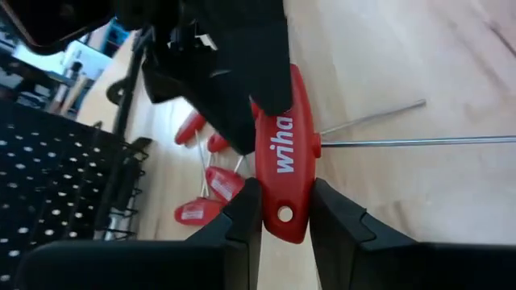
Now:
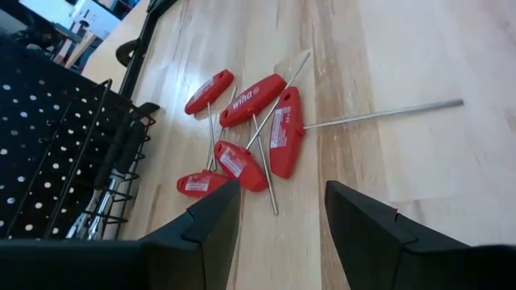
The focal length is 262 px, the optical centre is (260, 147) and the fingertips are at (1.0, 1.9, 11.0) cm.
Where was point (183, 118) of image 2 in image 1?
[174, 149]
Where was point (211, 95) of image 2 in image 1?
[198, 123]
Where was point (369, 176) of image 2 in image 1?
[351, 183]
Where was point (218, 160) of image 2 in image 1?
[209, 186]
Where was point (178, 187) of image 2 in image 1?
[176, 217]
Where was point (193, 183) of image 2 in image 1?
[189, 211]
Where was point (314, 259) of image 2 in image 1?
[311, 270]
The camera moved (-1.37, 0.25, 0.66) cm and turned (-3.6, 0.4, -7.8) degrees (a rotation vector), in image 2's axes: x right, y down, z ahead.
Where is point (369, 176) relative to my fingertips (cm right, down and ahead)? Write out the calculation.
Same point in image 1: (351, 183)
Lens distortion: small
With the camera's turn undone = (351, 183) rotated by (3.6, -0.4, 7.8) degrees = (344, 178)
Shift in x = 344 - 369 = -25 px
Pixels from centre = 344 - 260 = 84 px
Depth = (focal length * move right - pixels from centre * move ahead) / shift = (262 * (-1.37) - 84 * 0.66) / (-25) = (-358.94 - 55.44) / (-25) = -414.38 / (-25) = 16.6 cm
Right of the camera = (x - centre x) * depth / focal length = (369 - 260) * 16.6 / 262 = 6.9 cm
Down from the camera = (y - centre y) * depth / focal length = (176 - 147) * 16.6 / 262 = 1.8 cm
From the fingertips = (right, down, depth) - fingertips = (6.9, 1.8, 16.6) - (1.0, 1.9, 11.0) = (5.9, -0.1, 5.6) cm
Would closing now pinch that exact spot? no
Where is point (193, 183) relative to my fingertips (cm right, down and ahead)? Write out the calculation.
Same point in image 1: (189, 211)
Lens distortion: small
With the camera's turn undone = (189, 211) rotated by (3.6, -0.4, 7.8) degrees = (181, 184)
Shift in x = 181 - 193 = -12 px
Pixels from centre = 181 - 260 = -79 px
Depth = (focal length * move right - pixels from centre * move ahead) / shift = (262 * (-1.37) - (-79) * 0.66) / (-12) = (-358.94 - (-52.14)) / (-12) = -306.8 / (-12) = 25.6 cm
Right of the camera = (x - centre x) * depth / focal length = (193 - 260) * 25.6 / 262 = -6.5 cm
Down from the camera = (y - centre y) * depth / focal length = (183 - 147) * 25.6 / 262 = 3.5 cm
From the fingertips = (right, down, depth) - fingertips = (-6.5, 3.5, 25.6) - (1.0, 1.9, 11.0) = (-7.5, 1.6, 14.6) cm
Would closing now pinch that exact spot? no
